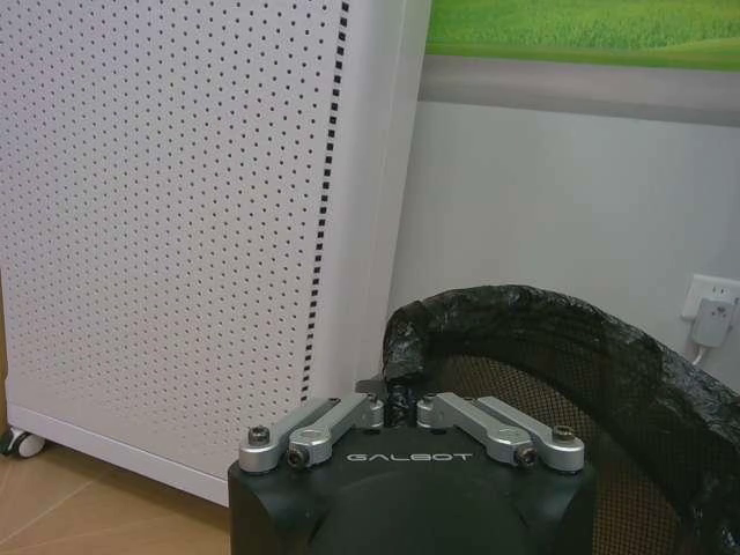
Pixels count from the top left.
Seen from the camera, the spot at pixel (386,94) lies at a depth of 21.9 inches.
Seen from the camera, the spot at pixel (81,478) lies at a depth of 28.6 inches.
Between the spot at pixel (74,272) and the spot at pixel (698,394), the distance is 27.9 inches.
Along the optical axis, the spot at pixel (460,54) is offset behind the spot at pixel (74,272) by 9.1 inches.
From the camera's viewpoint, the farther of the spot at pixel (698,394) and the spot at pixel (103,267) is the spot at pixel (103,267).
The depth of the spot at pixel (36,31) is 22.4 inches.
